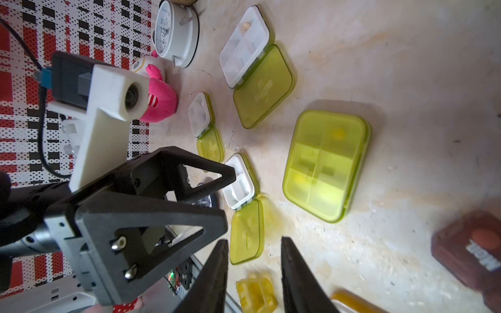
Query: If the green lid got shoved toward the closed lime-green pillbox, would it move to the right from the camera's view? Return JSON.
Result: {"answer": "yes"}
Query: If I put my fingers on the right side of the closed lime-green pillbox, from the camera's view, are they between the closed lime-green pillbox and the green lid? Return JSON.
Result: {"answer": "no"}
